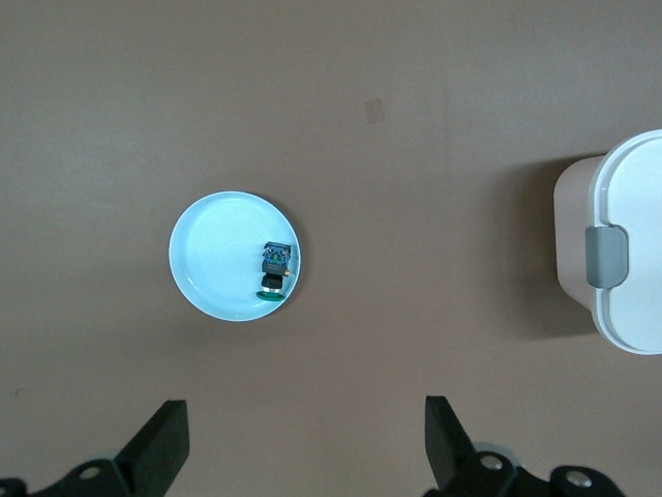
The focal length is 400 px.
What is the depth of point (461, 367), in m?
0.595
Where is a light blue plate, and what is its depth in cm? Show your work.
Position in the image: (221, 233)
Opposite edges: (169, 256), (299, 256)
Span in pixels = 299 - 169 = 130 px
Actual span: about 18.2 cm
Depth = focal length * actual span / span in pixels = 400 * 18.2 / 130 = 56.0 cm
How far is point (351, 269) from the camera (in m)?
0.573
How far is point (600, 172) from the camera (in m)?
0.400
